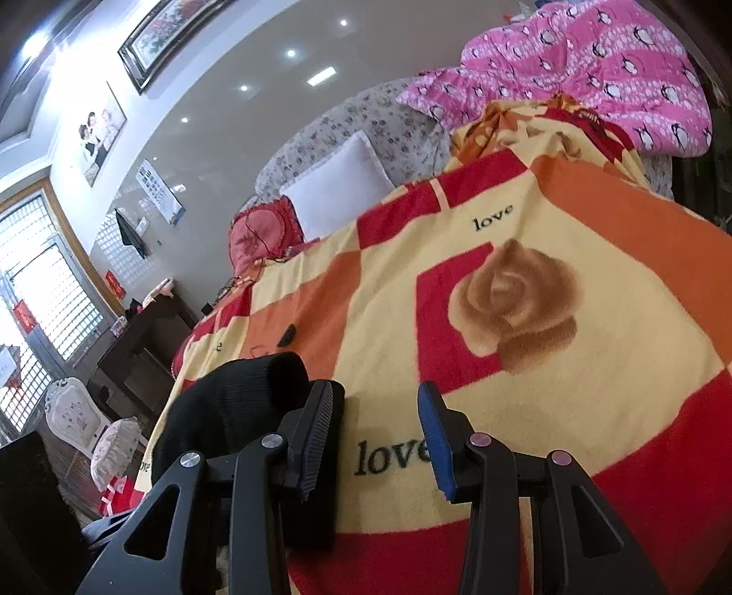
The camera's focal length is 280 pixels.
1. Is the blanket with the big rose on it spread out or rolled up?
It is spread out over the bed.
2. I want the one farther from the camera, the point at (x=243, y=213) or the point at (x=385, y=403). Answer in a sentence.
Ranking the point at (x=243, y=213) and the point at (x=385, y=403) by depth, the farther comes out as the point at (x=243, y=213).
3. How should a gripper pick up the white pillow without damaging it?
Grip it gently by an edge
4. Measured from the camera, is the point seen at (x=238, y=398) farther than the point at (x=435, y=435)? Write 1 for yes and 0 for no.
1
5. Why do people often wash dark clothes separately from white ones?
To stop dye staining the whites
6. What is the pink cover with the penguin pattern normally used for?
It is normally used to keep someone warm in bed.
